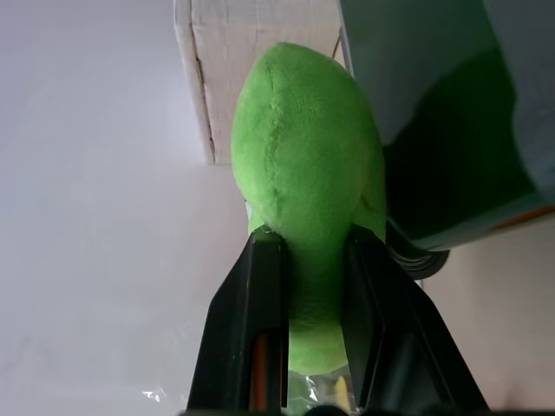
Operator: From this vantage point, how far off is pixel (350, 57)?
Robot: 16.9 cm
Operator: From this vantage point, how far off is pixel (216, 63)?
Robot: 42.1 cm
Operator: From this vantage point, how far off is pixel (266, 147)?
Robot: 7.9 cm
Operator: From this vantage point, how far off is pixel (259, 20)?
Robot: 36.6 cm
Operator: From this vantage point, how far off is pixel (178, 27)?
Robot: 36.5 cm
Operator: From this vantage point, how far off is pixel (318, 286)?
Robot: 8.2 cm
